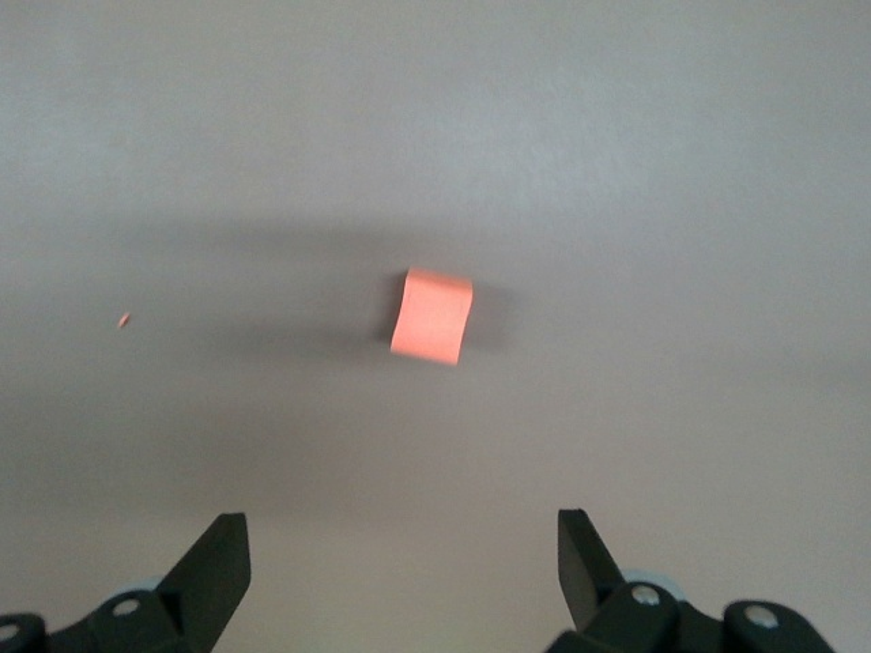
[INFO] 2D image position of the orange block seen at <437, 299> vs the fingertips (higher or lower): higher
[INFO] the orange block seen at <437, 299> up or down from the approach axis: up
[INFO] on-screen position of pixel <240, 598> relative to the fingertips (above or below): below
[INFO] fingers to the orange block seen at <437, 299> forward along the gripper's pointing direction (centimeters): 30
